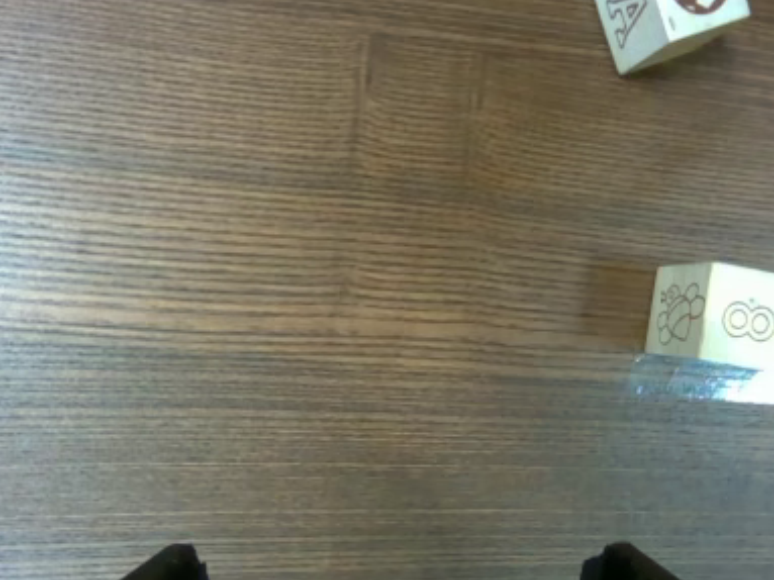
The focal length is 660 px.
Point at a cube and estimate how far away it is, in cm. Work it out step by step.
Position in the image: (752, 318)
Endpoints: (751, 366), (765, 272)
Size in pixels = √((765 − 751)² + (366 − 272)²) = 95 px
Actual size ≈ 2.9 cm
Depth = focal length × actual size / size in pixels = 660 × 2.9 / 95 = 20.1 cm
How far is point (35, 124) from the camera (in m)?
0.182
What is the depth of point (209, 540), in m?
0.199
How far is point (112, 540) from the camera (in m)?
0.193
